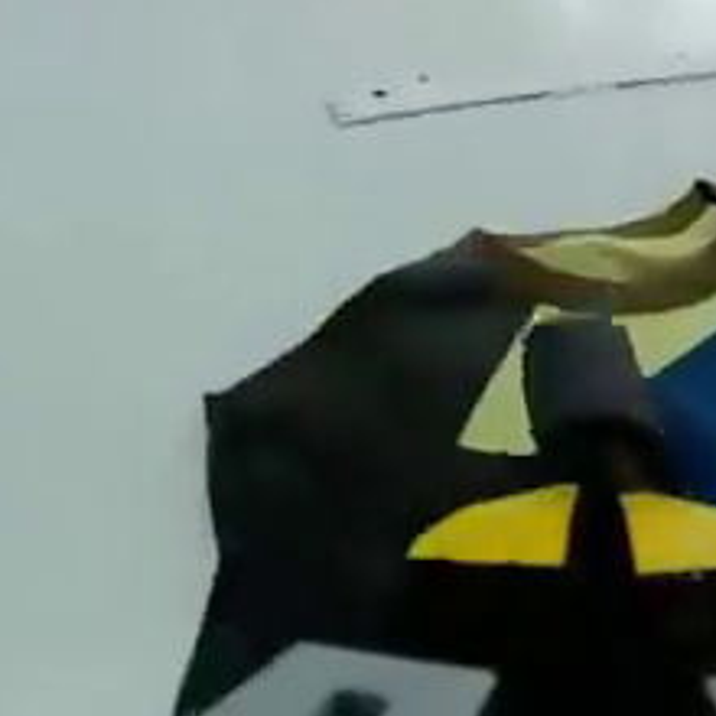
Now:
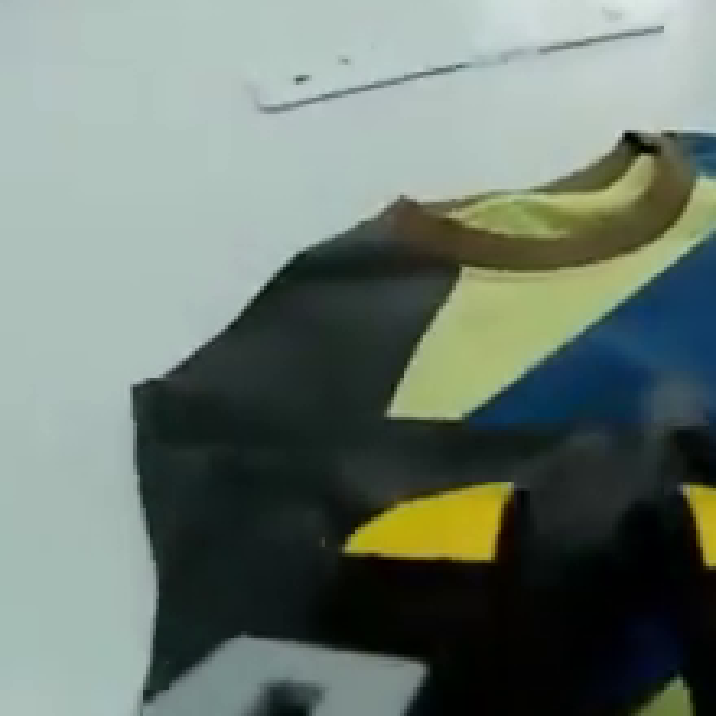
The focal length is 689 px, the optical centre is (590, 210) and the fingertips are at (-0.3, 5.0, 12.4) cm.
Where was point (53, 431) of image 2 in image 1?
[115, 429]
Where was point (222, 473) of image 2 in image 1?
[290, 487]
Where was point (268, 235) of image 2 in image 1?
[342, 257]
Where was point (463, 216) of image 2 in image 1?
[537, 253]
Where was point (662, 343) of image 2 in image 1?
out of view
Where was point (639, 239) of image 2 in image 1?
[705, 290]
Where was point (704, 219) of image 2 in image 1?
out of view
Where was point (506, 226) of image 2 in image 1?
[578, 266]
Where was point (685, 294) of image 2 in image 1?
out of view
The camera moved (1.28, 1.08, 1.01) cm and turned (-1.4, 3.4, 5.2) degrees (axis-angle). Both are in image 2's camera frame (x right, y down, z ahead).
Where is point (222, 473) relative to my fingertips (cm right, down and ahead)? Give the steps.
Same point in image 1: (290, 487)
Lens distortion: too large to triangulate
Estimated depth: about 15.5 cm
Right of the camera: about -9.8 cm
Down from the camera: about 7.0 cm
From the fingertips = (right, down, depth) - fingertips = (-9.8, 7.0, 15.5) - (-0.3, 5.0, 12.4) = (-9.5, 2.0, 3.1) cm
Between the fingers? no
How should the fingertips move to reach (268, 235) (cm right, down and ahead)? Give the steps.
Same point in image 1: (342, 257)
Lens distortion: too large to triangulate
Estimated depth: about 25.3 cm
Right of the camera: about -12.8 cm
Down from the camera: about 1.0 cm
From the fingertips = (right, down, depth) - fingertips = (-12.8, 1.0, 25.3) - (-0.3, 5.0, 12.4) = (-12.5, -4.0, 12.9) cm
Between the fingers? no
